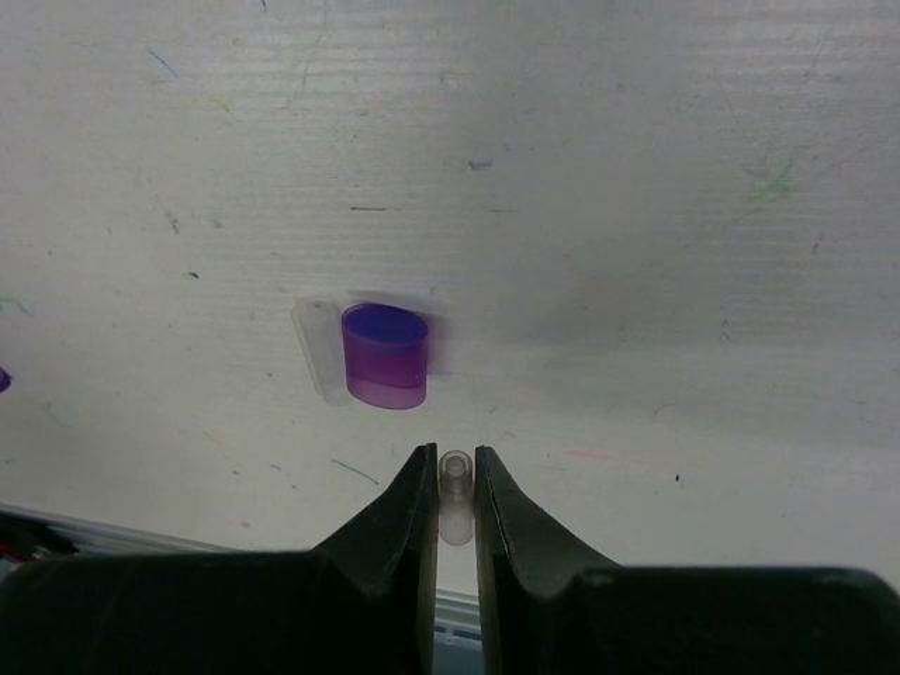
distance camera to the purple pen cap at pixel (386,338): 15.8 centimeters
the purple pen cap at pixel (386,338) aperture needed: 2.5 centimeters
